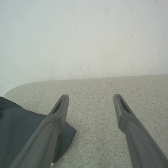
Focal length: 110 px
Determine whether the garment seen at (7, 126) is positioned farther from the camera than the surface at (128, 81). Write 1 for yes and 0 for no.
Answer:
0
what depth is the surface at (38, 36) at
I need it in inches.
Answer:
19.9in
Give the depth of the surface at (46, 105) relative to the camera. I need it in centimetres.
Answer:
33.6cm
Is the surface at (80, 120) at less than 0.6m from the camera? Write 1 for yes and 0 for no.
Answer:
1
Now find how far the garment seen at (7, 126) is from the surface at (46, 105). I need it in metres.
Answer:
0.123m
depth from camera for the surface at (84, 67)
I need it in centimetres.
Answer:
58.9cm
